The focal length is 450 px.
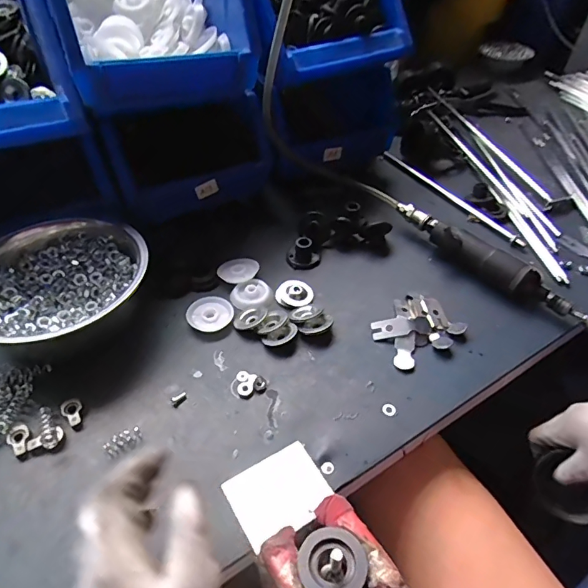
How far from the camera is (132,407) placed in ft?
1.366

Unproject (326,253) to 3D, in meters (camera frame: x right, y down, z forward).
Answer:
(0.042, -0.053, 0.579)

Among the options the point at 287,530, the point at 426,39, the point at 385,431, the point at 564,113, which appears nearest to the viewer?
the point at 287,530

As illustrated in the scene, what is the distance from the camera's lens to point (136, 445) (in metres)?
0.390

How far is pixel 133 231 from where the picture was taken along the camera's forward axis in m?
0.489

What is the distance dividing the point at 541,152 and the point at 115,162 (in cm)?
67.0

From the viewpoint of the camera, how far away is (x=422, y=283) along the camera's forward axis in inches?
20.81

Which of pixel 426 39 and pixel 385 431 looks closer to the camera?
pixel 385 431

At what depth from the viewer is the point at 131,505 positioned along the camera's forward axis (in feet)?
0.824

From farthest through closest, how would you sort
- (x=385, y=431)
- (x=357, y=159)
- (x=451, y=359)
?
(x=357, y=159) > (x=451, y=359) > (x=385, y=431)

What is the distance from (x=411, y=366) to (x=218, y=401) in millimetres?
193

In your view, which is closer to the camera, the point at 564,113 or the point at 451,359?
the point at 451,359

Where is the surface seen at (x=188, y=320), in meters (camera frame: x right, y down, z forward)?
(-0.113, 0.029, 0.481)

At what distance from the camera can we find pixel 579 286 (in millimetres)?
533

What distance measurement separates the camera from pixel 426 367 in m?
0.451

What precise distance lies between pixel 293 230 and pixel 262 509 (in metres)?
0.367

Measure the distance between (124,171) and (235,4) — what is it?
0.221 meters

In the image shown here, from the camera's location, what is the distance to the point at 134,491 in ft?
0.840

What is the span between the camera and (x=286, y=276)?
538mm

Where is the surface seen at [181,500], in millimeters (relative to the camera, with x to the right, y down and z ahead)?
(-65, 120, 260)

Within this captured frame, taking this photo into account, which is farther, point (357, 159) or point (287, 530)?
point (357, 159)

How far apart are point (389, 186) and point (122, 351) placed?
479 mm

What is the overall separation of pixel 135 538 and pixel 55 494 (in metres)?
0.160
